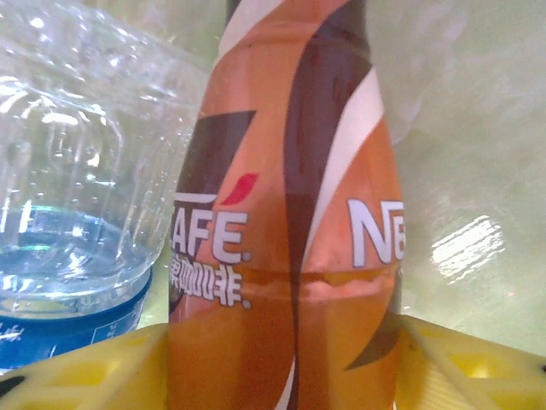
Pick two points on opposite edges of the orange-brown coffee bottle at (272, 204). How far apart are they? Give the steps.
Physical size ≈ 4.9 cm
Edges: (175, 203), (402, 207)
Size in pixels = √((402 - 175)² + (207 - 203)²) = 227 px
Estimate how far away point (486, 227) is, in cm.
10.5
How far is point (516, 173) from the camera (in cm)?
10.0
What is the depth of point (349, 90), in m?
0.065
